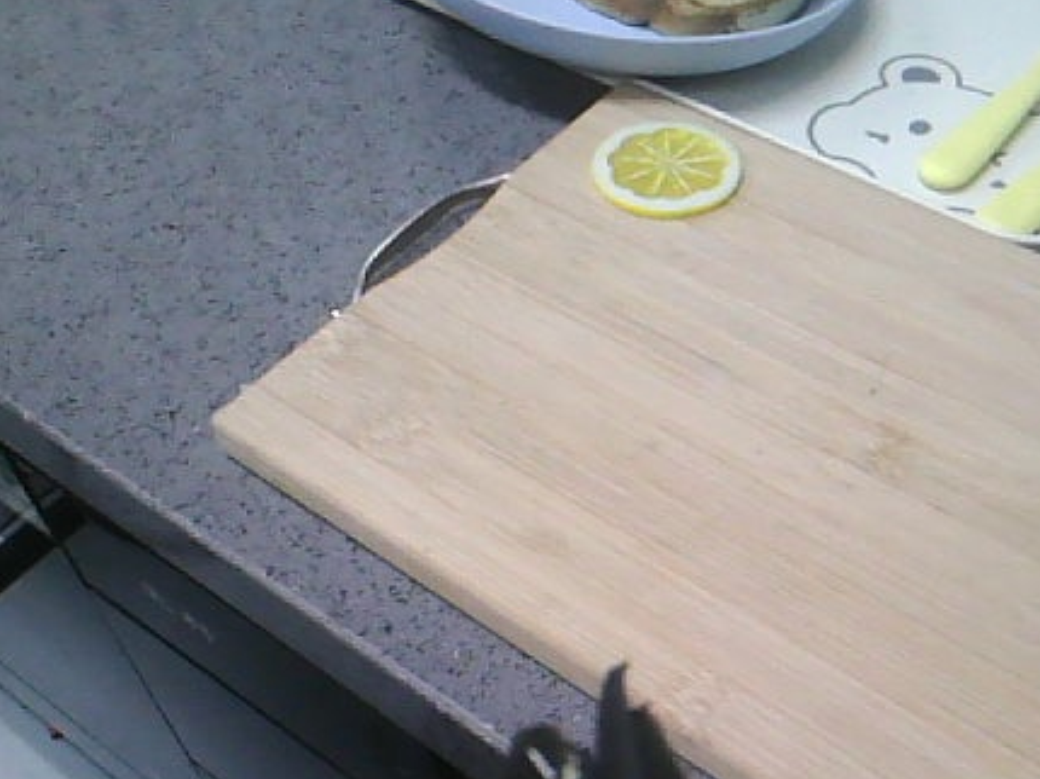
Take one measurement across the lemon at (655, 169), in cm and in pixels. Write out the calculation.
Actual span ≈ 5.8 cm
Edges: (591, 169), (741, 169)
Span in pixels = 741 − 591 = 150 px
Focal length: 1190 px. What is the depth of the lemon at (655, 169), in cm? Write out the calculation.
Distance from the camera = focal length × actual span ÷ span in pixels = 1190 × 5.8 ÷ 150 = 46.0 cm
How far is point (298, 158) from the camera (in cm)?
50.1
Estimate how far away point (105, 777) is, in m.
1.20
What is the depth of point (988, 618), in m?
0.34
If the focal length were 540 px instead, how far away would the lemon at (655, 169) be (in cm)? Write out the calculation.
Distance from the camera = focal length × actual span ÷ span in pixels = 540 × 5.8 ÷ 150 = 20.9 cm
